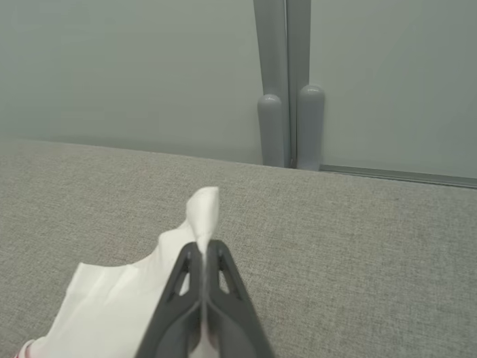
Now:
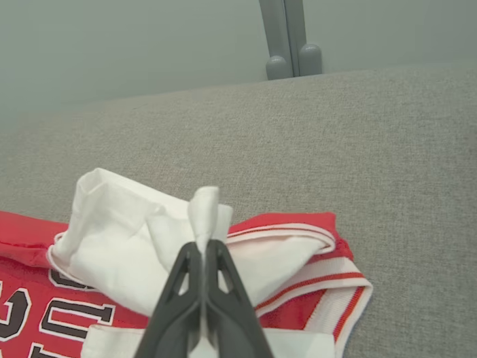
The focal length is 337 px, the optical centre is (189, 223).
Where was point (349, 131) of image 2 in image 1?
[356, 352]
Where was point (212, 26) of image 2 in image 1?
[197, 49]
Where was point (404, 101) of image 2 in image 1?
[445, 305]
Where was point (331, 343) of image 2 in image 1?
out of view
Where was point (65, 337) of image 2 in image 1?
out of view
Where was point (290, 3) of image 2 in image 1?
[295, 37]
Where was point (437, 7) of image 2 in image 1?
[473, 70]
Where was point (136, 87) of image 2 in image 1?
[104, 102]
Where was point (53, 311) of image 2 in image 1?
out of view
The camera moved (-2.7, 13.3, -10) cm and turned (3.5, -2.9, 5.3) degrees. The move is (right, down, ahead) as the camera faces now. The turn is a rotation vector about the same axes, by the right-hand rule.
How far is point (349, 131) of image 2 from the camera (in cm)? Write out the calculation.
Match in image 1: (356, 352)
Lens distortion: small
Corrected for the turn = (356, 352) rotated by (-3.5, 2.9, -5.3) degrees = (395, 362)
Parallax in y = 362 - 131 = 231 px
Pixels from centre = 362 - 223 = 139 px
Depth = (focal length * move down - pixels from centre * move ahead) / parallax = (337 * 13.3 - 139 * (-10)) / 231 = (4482.1 - (-1390)) / 231 = 5872.1 / 231 = 25.4 cm
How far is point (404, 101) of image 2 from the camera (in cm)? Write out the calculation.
Match in image 1: (445, 305)
Lens distortion: too large to triangulate
Depth ~ 25.5 cm
